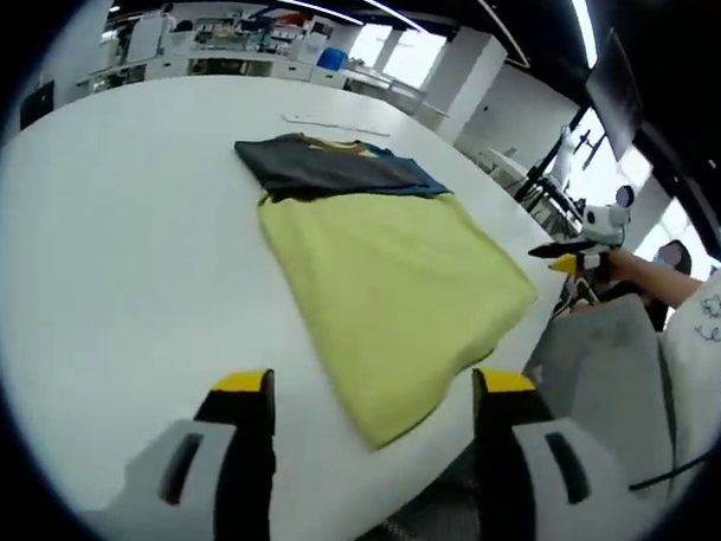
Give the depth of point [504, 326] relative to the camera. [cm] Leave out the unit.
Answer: 26.2
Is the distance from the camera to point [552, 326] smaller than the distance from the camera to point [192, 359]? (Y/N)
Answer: N
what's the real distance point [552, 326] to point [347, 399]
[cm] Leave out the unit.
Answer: 37.0
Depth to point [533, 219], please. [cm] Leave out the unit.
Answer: 70.1
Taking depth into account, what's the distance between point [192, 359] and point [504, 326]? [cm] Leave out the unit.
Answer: 31.4
